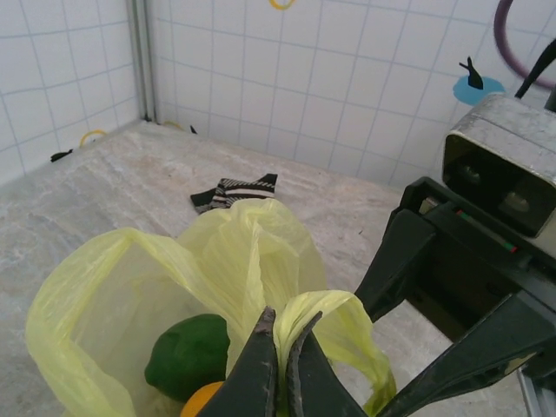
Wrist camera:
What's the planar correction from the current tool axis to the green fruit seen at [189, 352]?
left: 7.2 cm, down: 15.2 cm
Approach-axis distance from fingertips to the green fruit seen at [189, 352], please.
11.8 cm
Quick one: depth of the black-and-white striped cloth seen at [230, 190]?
53.1 cm
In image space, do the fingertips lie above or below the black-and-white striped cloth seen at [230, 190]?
below
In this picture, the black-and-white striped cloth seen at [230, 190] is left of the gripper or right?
left
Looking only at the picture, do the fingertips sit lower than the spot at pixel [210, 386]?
no
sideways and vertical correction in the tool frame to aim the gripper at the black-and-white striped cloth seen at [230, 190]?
left: 7.5 cm, down: 14.5 cm
